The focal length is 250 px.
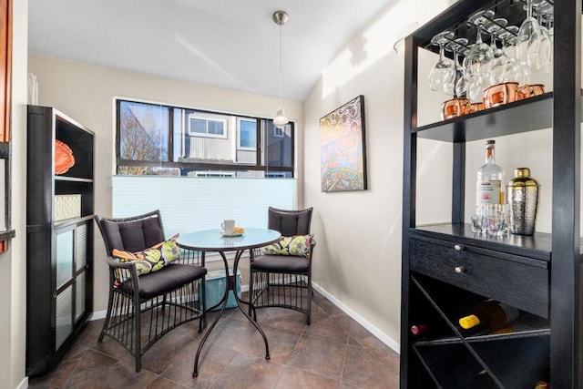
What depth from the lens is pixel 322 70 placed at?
2.93 metres

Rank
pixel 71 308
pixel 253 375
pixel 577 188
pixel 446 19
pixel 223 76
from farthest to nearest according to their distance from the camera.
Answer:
pixel 223 76
pixel 71 308
pixel 253 375
pixel 446 19
pixel 577 188

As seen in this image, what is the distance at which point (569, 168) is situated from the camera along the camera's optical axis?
2.27ft

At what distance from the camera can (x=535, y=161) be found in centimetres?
119

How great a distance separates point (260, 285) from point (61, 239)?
204cm

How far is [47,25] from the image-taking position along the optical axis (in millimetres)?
2053

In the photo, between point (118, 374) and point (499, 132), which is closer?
point (499, 132)

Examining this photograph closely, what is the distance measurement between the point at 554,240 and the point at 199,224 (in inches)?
115

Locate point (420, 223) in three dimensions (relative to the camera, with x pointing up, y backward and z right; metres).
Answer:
(-0.22, -1.85, 0.95)

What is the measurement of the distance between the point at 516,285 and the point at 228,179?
278cm

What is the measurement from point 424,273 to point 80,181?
287 cm

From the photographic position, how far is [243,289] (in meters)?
3.12

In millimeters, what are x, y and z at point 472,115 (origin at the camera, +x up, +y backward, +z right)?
(305, -958, 695)

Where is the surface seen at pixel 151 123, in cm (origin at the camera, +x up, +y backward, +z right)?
(80, -279, -157)

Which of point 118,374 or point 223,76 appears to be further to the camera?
point 223,76

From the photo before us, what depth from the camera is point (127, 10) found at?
205cm

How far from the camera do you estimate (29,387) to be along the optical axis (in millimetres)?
1596

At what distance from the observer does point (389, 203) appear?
2.05m

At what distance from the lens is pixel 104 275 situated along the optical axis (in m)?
2.49

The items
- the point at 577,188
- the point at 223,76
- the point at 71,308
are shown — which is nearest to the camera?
the point at 577,188

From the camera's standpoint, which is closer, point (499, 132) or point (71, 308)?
point (499, 132)

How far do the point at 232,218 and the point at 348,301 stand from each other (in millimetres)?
1646

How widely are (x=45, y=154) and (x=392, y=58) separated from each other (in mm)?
2620
